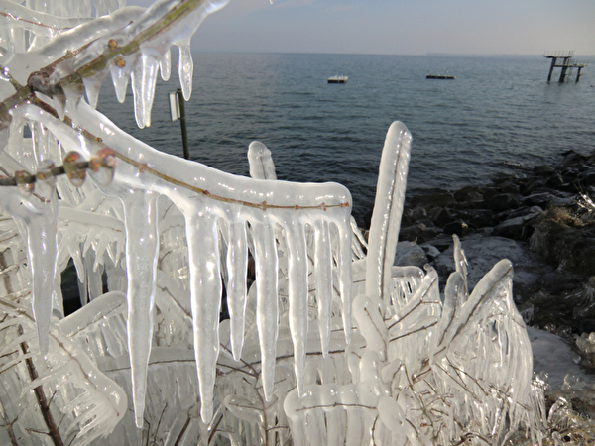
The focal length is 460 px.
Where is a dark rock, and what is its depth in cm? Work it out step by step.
Pixel: (491, 257)
Edge pixels: (439, 255), (552, 269)
Span in the image = √((552 - 439)² + (269 - 255)²) = 114 px
Actual span ≈ 104.3 cm
Distance = focal length × actual span / span in the image = 460 × 104.3 / 114 = 420.9 cm
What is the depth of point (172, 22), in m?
0.90
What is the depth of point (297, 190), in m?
1.02
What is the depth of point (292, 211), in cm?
101.7
